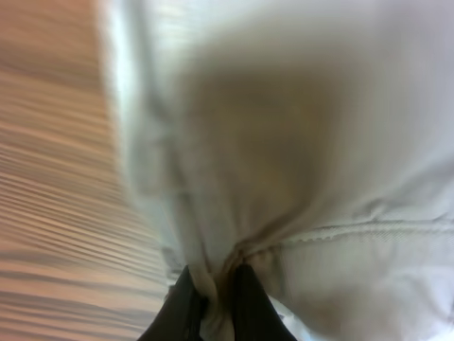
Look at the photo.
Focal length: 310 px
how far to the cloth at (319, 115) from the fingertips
0.072m
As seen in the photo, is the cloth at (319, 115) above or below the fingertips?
above
